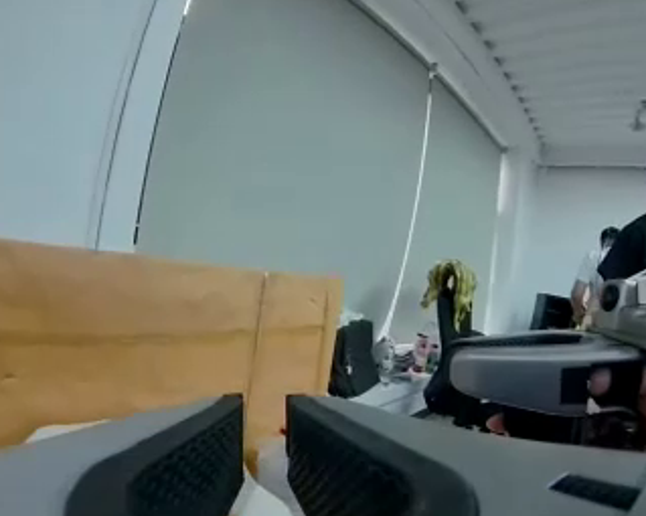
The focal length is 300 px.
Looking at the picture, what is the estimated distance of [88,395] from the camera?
62.8 centimetres

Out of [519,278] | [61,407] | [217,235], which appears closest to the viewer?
[61,407]

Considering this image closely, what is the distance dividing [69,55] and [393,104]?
1.798 m

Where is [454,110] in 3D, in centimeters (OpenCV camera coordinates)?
(119.4, -127.7, 251.3)

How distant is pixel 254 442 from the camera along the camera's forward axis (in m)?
1.032

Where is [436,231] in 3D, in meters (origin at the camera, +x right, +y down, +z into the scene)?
(0.888, -0.200, 2.385)

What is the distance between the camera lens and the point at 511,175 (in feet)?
11.386

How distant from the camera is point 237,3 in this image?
1.049 metres

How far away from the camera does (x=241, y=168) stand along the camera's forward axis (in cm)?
115.2

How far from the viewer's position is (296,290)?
111.8 centimetres

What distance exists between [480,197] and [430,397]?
7.114 ft

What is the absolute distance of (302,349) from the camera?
1.160 meters

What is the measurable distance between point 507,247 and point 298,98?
308.3 cm

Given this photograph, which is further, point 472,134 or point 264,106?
point 472,134

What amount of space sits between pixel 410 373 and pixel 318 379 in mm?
919

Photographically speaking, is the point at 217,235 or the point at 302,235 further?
the point at 302,235

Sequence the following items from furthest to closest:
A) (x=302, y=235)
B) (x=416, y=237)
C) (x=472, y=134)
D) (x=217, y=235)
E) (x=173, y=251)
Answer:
1. (x=472, y=134)
2. (x=416, y=237)
3. (x=302, y=235)
4. (x=217, y=235)
5. (x=173, y=251)

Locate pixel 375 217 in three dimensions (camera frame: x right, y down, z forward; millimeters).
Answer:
(313, -237, 1817)

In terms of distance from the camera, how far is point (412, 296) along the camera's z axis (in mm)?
2226

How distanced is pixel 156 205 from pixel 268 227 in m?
0.484

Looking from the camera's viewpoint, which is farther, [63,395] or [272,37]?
[272,37]

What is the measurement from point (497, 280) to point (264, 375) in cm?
321.6

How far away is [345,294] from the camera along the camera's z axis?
1707 mm
